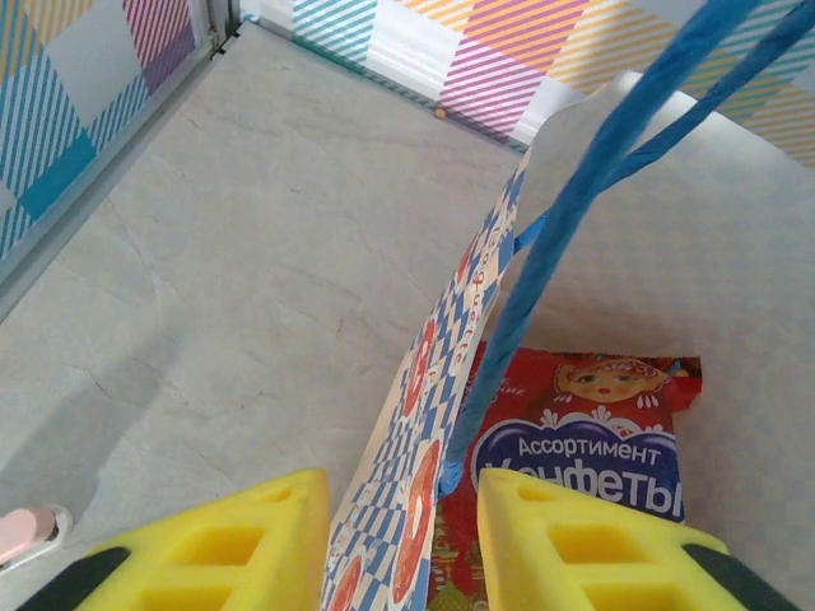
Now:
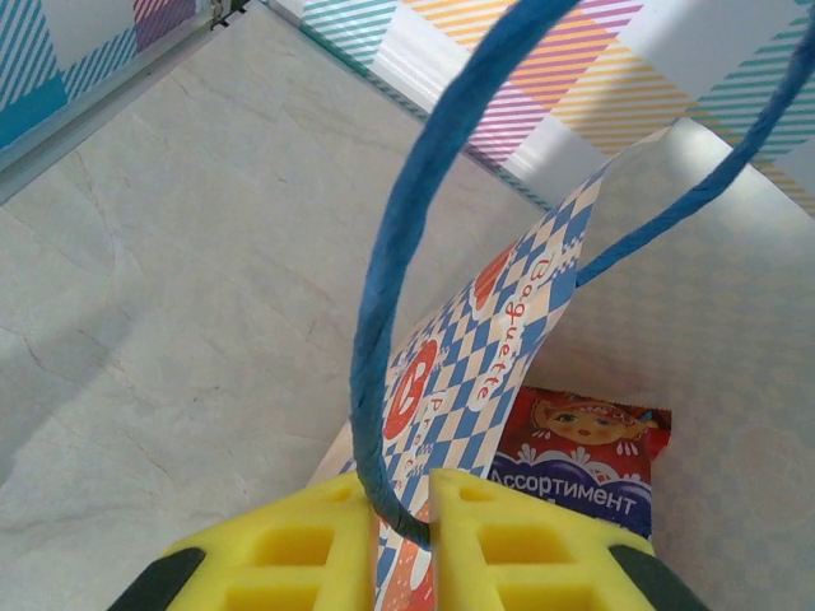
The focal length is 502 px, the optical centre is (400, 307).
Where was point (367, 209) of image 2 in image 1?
[379, 204]
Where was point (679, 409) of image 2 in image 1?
[706, 355]
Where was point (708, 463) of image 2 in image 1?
[741, 406]
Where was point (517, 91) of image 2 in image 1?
[510, 59]
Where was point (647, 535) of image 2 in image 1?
[676, 484]
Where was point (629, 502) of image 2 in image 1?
[654, 453]
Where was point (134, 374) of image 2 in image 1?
[186, 391]
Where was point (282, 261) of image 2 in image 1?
[304, 267]
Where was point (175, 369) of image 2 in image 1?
[221, 382]
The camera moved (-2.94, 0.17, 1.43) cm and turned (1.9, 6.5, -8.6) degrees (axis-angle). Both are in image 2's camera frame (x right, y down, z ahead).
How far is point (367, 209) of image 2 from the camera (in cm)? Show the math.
In image 1: (379, 204)
Lens distortion: small
Without the rotation = (379, 204) rotated by (-1.9, -6.5, 8.6) degrees = (336, 214)
Disparity in x = 336 − 367 = -31 px
Pixels from centre = 336 − 400 = -64 px
Depth = (focal length × move right − pixels from centre × move ahead) ÷ disparity = (502 × (-2.94) − (-64) × 1.43) ÷ (-31) = (-1475.88 − (-91.52)) ÷ (-31) = -1384.36 ÷ (-31) = 44.7 cm
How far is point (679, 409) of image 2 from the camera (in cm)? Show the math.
In image 1: (706, 355)
Lens distortion: small
Without the rotation = (706, 355) rotated by (-1.9, -6.5, 8.6) degrees = (623, 407)
Disparity in x = 623 − 679 = -56 px
Pixels from centre = 623 − 400 = 223 px
Depth = (focal length × move right − pixels from centre × move ahead) ÷ disparity = (502 × (-2.94) − 223 × 1.43) ÷ (-56) = (-1475.88 − 318.89) ÷ (-56) = -1794.77 ÷ (-56) = 32.0 cm
